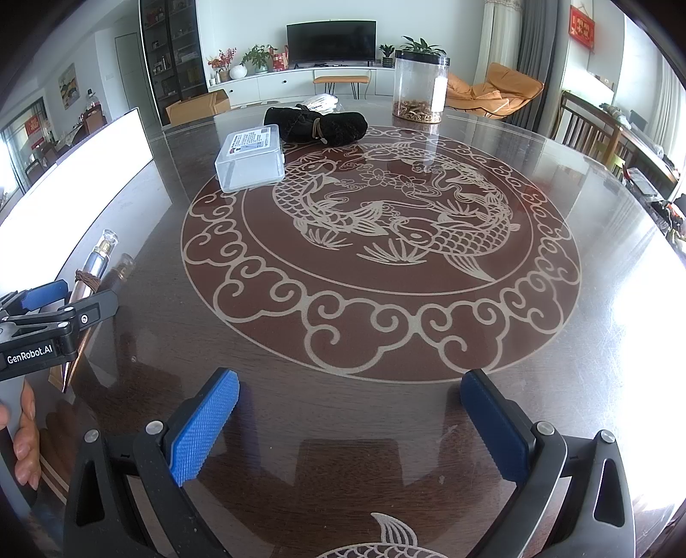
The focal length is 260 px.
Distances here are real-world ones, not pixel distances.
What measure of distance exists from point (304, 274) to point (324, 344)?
4.7cm

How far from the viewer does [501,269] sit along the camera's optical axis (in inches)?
6.24

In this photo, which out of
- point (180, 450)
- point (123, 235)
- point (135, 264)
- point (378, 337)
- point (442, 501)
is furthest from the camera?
point (123, 235)

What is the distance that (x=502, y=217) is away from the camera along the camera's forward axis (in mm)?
194

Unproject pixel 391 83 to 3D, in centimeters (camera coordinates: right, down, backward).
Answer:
(43.3, -207.9, -196.8)

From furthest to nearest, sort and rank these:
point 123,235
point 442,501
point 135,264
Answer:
point 123,235 > point 135,264 > point 442,501

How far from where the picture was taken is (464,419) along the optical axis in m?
0.105

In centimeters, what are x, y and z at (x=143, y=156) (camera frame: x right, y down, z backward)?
(-33.2, -22.5, -28.8)

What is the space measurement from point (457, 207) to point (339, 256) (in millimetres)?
114

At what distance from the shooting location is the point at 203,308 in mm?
141

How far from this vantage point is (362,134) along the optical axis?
26.0cm

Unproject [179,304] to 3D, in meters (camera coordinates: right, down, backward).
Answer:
(-0.106, 0.006, -0.143)

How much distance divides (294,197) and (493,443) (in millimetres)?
210

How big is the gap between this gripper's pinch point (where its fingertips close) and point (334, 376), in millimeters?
12

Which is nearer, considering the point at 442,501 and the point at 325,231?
the point at 442,501

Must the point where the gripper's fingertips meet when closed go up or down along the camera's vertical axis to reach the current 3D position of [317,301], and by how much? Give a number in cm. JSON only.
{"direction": "up", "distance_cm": 3.3}

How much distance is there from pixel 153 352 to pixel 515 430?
0.179m

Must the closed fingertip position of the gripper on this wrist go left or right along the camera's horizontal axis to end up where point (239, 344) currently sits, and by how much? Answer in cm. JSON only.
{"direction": "left", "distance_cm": 5.7}

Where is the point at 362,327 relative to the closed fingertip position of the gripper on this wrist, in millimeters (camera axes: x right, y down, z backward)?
(7, -20, -5)

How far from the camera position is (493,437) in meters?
0.075

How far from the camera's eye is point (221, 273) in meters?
0.157

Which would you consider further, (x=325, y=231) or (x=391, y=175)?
(x=391, y=175)

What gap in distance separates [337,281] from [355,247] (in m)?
0.030

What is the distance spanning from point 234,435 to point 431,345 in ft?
0.345

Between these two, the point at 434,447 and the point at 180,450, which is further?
the point at 434,447

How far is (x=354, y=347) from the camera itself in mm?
128

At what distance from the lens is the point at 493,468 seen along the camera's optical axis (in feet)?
0.291
